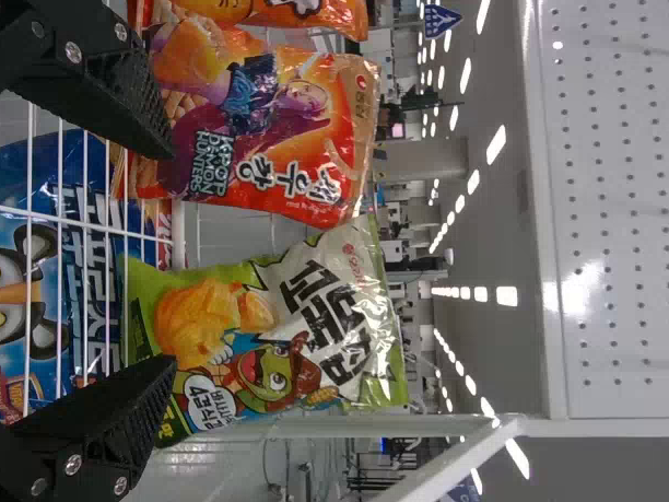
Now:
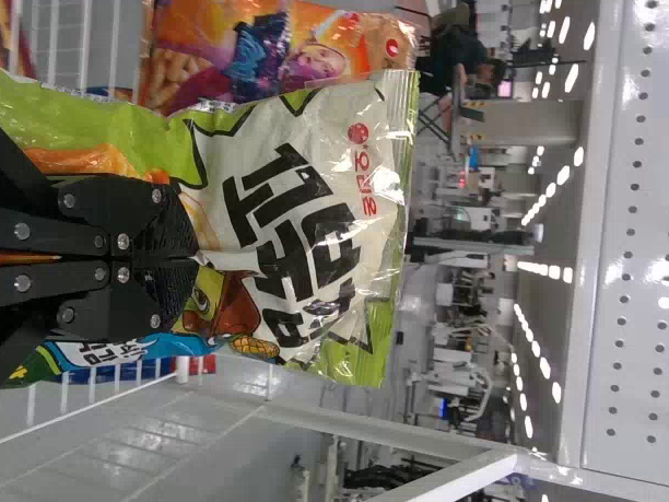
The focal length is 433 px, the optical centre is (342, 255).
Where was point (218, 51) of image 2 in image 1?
[213, 88]
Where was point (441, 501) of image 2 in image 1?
[474, 462]
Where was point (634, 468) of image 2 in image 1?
[609, 409]
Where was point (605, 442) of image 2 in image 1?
[583, 392]
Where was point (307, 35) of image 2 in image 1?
[293, 73]
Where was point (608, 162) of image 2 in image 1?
[547, 164]
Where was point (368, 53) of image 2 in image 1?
[344, 87]
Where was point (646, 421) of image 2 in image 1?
[611, 367]
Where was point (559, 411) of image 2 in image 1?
[543, 374]
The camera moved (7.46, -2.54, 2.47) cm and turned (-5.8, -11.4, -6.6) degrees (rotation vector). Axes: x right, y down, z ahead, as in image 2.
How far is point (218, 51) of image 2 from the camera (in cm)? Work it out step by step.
In image 1: (213, 88)
Lens distortion: small
With the camera's turn undone = (213, 88) rotated by (5.8, 11.4, 6.6) degrees = (321, 33)
Parallax in x = 321 − 218 = 103 px
Pixels from centre = 321 − 342 = -21 px
Depth = (focal length × move right − pixels from centre × move ahead) ÷ parallax = (433 × 7.46 − (-21) × 2.47) ÷ 103 = (3230.18 − (-51.87)) ÷ 103 = 3282.05 ÷ 103 = 31.9 cm
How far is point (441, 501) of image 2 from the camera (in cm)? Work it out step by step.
In image 1: (474, 462)
Lens distortion: small
With the camera's turn undone = (474, 462) rotated by (5.8, 11.4, 6.6) degrees = (543, 443)
Parallax in x = 543 − 441 = 102 px
Pixels from centre = 543 − 342 = 201 px
Depth = (focal length × move right − pixels from centre × move ahead) ÷ parallax = (433 × 7.46 − 201 × 2.47) ÷ 102 = (3230.18 − 496.47) ÷ 102 = 2733.71 ÷ 102 = 26.8 cm
